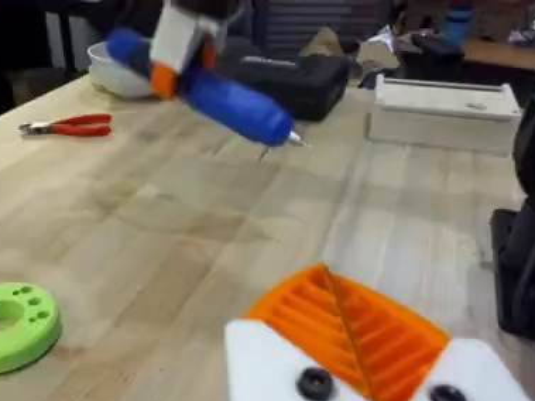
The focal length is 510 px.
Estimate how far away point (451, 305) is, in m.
0.440
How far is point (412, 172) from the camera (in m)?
0.646
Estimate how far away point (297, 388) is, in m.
0.117
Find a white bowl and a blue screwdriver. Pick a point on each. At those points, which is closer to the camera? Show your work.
White bowl: at (124, 86), depth ≈ 83.5 cm
Blue screwdriver: at (219, 98), depth ≈ 47.8 cm
Compare the depths: 47.8 < 83.5
Answer: blue screwdriver
